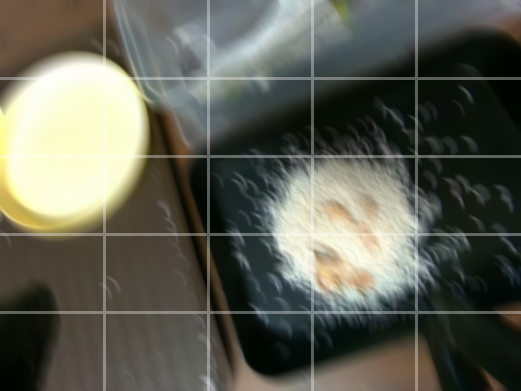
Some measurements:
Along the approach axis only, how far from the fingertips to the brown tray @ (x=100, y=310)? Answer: 189 millimeters
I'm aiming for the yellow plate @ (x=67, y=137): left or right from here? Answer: Left
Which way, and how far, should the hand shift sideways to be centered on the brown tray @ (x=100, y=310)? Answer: Left: 124 millimeters
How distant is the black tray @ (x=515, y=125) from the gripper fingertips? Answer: 306 millimeters
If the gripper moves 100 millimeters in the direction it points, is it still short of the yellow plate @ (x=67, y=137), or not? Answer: Yes
